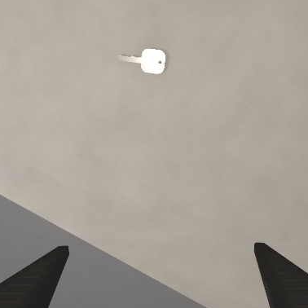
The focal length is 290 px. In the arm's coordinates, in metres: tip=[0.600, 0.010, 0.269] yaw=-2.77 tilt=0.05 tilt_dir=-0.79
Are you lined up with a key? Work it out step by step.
Key: at (148, 60)
Where the gripper would land: (174, 132)
Offset right in the picture: about -0.028 m
Offset up in the picture: about 0.085 m
Picture right, in the arm's axes = (cos(yaw), sin(yaw)) = (cos(-2.77), sin(-2.77)) = (-0.932, -0.363)
Picture up, in the arm's axes = (-sin(yaw), cos(yaw)) = (0.363, -0.932)
Move = offset right * picture right + offset up * picture up = -0.028 * (-0.932, -0.363) + 0.085 * (0.363, -0.932) = (0.057, -0.069) m
New position = tip + move = (0.600, 0.010) + (0.057, -0.069) = (0.657, -0.059) m
Distance to move = sqrt(0.057^2 + (-0.069)^2) = 0.089 m
Lined up (within 0.02 m)? 0.089 >= 0.02, so no
